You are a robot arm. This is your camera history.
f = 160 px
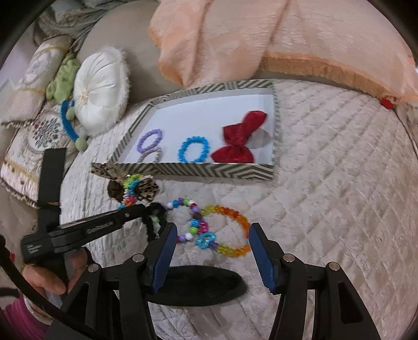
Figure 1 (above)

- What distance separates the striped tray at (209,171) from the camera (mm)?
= 218
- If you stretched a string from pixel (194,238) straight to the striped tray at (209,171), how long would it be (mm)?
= 90
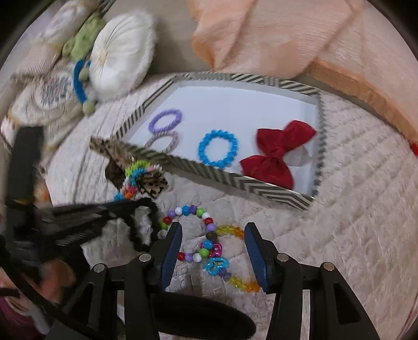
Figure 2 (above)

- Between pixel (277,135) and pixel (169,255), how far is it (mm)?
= 184
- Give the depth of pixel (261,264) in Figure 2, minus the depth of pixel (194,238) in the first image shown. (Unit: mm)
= -114
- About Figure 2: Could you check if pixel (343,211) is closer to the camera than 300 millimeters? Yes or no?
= Yes.
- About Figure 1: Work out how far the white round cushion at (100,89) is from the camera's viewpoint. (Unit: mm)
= 398
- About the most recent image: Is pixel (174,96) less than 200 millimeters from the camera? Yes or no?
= No.
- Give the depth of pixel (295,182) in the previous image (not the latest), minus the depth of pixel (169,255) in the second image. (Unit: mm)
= 102
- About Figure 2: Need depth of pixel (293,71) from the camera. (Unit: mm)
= 257
